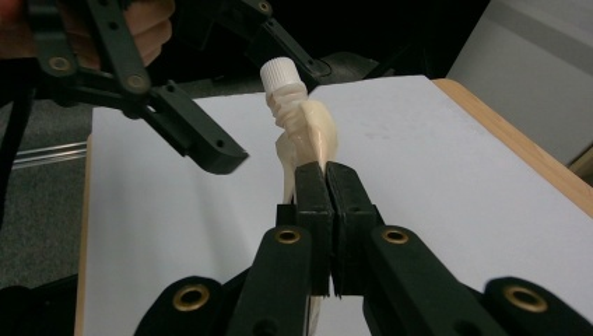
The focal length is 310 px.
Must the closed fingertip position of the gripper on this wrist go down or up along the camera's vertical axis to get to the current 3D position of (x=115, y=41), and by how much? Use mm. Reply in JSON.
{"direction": "up", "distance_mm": 55}

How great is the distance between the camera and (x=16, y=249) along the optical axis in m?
0.759

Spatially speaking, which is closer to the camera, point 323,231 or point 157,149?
point 323,231

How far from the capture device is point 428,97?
47.9 centimetres

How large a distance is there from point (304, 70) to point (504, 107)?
1517 mm

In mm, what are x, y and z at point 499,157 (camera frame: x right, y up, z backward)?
(267, 13, -395)

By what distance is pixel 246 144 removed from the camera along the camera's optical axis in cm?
36.0

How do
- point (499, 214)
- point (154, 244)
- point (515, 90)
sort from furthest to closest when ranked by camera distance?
point (515, 90) → point (499, 214) → point (154, 244)

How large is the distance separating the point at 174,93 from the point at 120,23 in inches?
1.51

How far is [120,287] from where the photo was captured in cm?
23.4

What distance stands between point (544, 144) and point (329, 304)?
1.458 meters

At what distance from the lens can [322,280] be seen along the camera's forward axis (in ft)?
0.247

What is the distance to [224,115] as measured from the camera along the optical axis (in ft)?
1.284

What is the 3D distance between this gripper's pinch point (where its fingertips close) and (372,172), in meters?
0.252

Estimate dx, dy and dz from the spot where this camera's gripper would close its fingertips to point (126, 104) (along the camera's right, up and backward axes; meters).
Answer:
(-0.073, 0.031, -0.002)

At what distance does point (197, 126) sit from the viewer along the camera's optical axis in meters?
0.107

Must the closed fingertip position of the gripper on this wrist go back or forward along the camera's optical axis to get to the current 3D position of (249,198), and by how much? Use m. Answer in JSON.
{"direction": "forward", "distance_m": 0.194}

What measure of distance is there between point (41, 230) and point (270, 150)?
2.645 ft

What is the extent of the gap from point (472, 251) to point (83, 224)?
14.24 inches

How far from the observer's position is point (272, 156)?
13.81 inches

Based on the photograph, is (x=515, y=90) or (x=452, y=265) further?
(x=515, y=90)

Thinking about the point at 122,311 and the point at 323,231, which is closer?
the point at 323,231

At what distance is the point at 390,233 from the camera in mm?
68

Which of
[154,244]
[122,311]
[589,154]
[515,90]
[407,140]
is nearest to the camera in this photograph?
[122,311]

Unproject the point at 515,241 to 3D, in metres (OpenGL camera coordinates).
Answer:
(0.222, -0.075, -0.305)

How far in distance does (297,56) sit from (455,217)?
257mm

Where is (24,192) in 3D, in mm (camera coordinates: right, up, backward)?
(-790, -72, -878)
